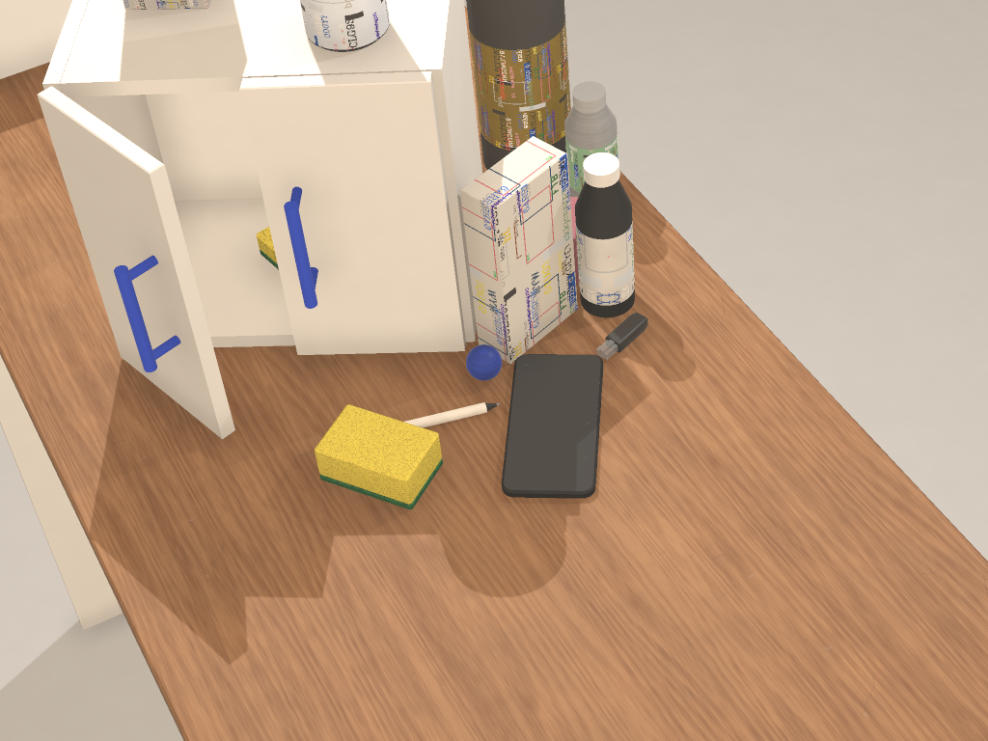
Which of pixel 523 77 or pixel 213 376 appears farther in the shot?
pixel 523 77

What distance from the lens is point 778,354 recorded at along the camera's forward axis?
1557 millimetres

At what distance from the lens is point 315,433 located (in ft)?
5.04

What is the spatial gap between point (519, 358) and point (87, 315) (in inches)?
15.91

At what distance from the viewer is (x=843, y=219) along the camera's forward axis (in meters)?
2.99

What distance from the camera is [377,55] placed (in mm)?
1409

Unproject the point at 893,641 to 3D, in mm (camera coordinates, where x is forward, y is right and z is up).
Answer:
(1343, 293, -199)

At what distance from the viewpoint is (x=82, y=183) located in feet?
4.74

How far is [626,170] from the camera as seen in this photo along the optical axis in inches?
122.81

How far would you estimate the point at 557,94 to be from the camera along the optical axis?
1683 millimetres

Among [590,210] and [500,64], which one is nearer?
[590,210]

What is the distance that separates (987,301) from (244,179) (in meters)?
1.49

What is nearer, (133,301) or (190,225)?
(133,301)

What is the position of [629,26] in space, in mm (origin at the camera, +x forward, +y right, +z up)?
(3410, 253, 641)

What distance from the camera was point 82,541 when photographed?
2414 millimetres

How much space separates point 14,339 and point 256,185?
0.870 feet

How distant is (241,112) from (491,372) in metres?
0.35

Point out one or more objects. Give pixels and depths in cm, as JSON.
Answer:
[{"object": "sponge", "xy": [379, 456], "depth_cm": 146.0}, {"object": "plug", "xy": [622, 335], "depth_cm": 157.1}]
